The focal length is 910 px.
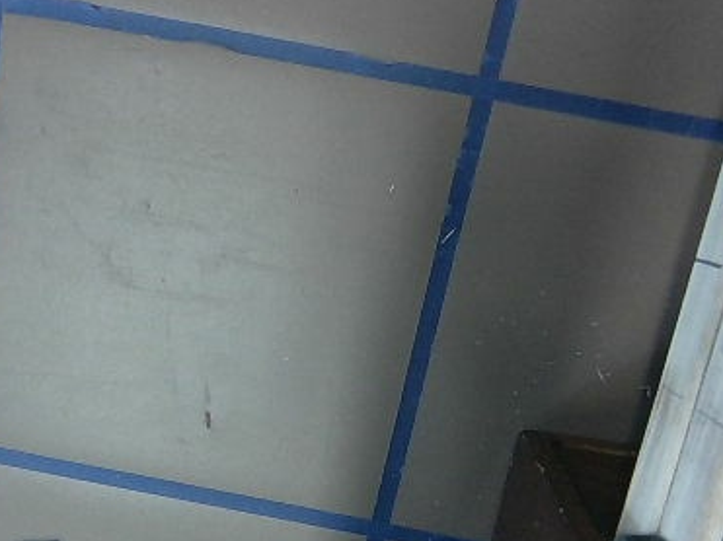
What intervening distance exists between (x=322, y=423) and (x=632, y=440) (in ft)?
0.522

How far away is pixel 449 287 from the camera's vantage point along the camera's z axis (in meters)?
0.460

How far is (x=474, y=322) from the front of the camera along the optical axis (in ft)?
1.523

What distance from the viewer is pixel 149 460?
1.562 ft

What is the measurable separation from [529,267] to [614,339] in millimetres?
57

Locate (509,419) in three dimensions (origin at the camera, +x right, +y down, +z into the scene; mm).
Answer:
(76, 77, 475)

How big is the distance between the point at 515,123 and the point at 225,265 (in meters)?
0.156

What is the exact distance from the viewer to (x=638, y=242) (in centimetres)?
45.8

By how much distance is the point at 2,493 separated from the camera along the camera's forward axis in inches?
18.84

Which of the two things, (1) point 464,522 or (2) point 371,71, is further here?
(1) point 464,522

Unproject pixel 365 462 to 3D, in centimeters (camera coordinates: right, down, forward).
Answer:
(0.2, 10.1, 47.9)

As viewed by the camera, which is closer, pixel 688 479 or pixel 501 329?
pixel 688 479

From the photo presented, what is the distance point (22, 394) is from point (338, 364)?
0.168 metres

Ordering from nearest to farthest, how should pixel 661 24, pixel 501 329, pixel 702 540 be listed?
1. pixel 702 540
2. pixel 661 24
3. pixel 501 329

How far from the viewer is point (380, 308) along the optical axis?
462 mm

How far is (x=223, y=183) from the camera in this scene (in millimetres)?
446

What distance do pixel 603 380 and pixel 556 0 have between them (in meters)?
0.186

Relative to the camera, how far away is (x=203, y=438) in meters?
0.474

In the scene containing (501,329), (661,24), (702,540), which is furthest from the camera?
(501,329)

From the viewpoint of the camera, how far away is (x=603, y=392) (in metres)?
0.473

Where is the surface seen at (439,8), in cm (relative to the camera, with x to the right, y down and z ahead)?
(3.5, -12.0, 43.3)

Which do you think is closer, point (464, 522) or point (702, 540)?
point (702, 540)

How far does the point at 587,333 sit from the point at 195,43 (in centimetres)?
23.9
